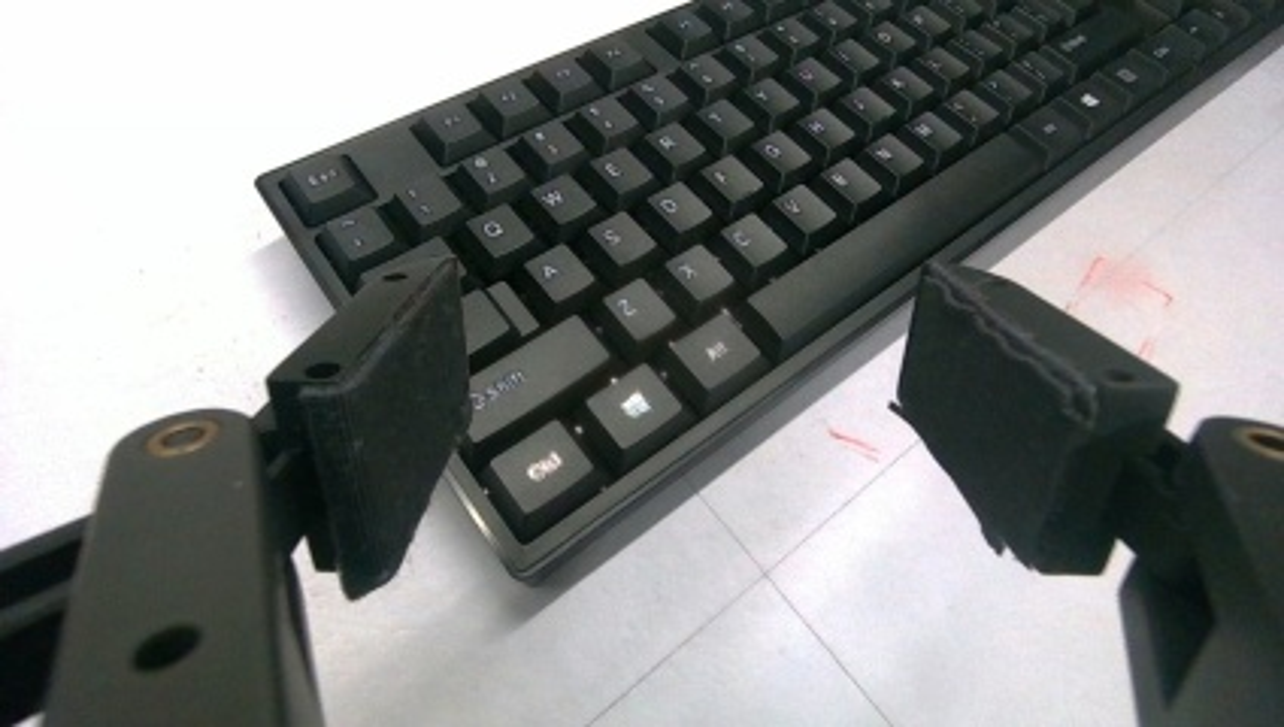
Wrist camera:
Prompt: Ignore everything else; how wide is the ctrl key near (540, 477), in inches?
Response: About 0.8 inches.

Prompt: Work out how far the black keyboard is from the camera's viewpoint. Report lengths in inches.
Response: About 7.2 inches.

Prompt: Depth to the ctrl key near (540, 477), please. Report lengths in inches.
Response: About 5.3 inches.

